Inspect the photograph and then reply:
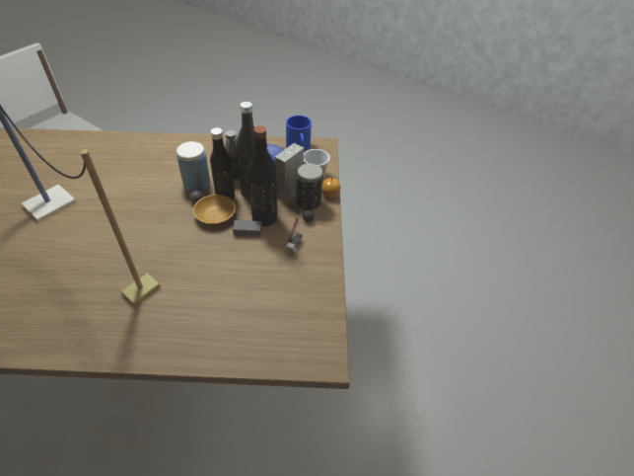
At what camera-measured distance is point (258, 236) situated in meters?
1.222

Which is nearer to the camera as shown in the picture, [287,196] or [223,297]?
[223,297]

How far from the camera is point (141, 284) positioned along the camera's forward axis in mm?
1056

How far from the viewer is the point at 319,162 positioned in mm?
1411

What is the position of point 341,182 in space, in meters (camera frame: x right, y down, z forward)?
(0.157, -0.363, 2.832)

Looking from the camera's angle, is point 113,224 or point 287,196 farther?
point 287,196

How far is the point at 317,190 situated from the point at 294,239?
0.167m

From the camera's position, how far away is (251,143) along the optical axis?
1187 millimetres

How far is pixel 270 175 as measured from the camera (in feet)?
3.694

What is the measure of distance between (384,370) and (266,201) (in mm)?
1124

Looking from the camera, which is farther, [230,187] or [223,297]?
[230,187]

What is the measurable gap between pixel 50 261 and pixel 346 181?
1.987 m

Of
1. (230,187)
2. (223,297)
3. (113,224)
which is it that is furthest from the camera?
(230,187)

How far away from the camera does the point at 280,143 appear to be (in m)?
1.532

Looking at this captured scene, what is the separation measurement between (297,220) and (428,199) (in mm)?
1674

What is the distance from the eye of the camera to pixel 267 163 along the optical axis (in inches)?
43.66

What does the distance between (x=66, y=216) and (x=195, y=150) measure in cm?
42.7

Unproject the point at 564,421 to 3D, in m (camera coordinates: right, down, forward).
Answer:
(1.019, 0.755, 1.856)

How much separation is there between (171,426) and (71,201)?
1.000 meters

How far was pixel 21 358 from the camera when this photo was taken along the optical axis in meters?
0.935

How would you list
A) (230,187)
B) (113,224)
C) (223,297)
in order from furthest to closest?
(230,187), (223,297), (113,224)

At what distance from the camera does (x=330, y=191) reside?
1311mm

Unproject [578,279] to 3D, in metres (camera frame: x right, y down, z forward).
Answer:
(1.374, 0.220, 2.378)
